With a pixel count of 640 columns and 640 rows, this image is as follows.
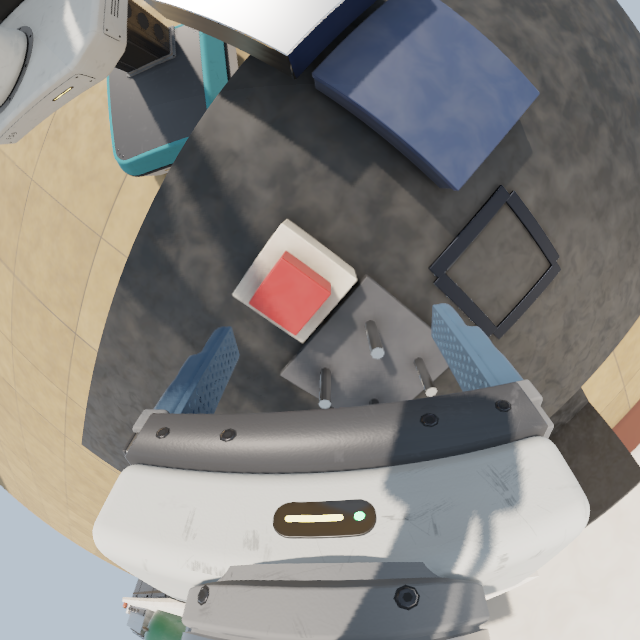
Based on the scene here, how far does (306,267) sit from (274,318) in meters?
0.067

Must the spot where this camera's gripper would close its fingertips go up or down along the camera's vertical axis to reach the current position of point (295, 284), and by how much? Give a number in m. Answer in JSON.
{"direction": "up", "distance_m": 0.044}

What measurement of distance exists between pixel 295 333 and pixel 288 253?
9.0 centimetres

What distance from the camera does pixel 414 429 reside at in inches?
2.56

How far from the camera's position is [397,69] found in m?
0.227

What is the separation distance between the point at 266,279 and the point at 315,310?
0.063 meters

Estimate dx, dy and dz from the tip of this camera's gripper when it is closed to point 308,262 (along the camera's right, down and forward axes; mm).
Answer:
(-20, -72, 177)

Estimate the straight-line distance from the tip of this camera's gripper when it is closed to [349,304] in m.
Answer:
0.238

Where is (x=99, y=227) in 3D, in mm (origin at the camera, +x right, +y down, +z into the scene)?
(-1008, -423, 1071)

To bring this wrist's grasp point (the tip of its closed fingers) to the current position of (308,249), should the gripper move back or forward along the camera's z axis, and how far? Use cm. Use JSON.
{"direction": "forward", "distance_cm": 17.0}

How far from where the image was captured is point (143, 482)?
0.182 ft

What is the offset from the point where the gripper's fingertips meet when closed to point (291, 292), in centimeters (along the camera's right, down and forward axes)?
(-3.7, -3.6, 15.4)

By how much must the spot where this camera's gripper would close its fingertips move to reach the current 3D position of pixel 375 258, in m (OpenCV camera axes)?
(0.065, -0.086, 0.217)

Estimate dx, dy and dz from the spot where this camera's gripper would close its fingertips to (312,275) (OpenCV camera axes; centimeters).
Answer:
(-1.5, -5.5, 16.0)

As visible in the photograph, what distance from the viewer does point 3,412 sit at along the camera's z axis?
6.032ft

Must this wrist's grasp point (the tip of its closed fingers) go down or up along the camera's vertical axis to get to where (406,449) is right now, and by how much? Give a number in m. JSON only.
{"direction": "down", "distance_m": 0.022}

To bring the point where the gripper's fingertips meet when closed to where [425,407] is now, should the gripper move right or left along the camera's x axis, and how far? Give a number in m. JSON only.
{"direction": "right", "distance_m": 0.020}

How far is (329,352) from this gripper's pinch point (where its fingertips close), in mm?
270

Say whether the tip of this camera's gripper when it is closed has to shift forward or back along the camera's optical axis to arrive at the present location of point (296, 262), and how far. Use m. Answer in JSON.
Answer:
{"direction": "forward", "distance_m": 0.158}

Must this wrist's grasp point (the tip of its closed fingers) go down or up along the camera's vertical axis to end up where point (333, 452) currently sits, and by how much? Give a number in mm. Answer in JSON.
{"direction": "down", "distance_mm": 23}
